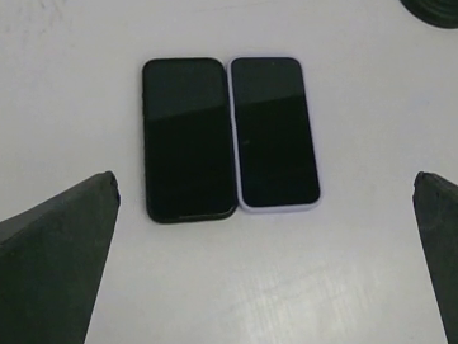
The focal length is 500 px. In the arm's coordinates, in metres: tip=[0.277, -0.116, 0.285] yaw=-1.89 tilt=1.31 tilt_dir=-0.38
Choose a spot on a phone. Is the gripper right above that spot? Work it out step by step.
Phone: pixel (189, 180)
Where the gripper would land: (195, 285)
Offset right in the picture ≈ -0.011 m
Offset up in the picture ≈ 0.082 m
Picture right, in the arm's axes = (cos(yaw), sin(yaw)) = (cos(-1.89), sin(-1.89)) = (-0.314, -0.949)
Picture up, in the arm's axes = (-sin(yaw), cos(yaw)) = (0.949, -0.314)
Move = offset right * picture right + offset up * picture up = -0.011 * (-0.314, -0.949) + 0.082 * (0.949, -0.314) = (0.081, -0.015) m
Target = tip + move = (0.277, -0.116) + (0.081, -0.015) = (0.358, -0.131) m
Distance to move = sqrt(0.081^2 + (-0.015)^2) = 0.082 m
Lined up (within 0.02 m)? 0.082 >= 0.02, so no
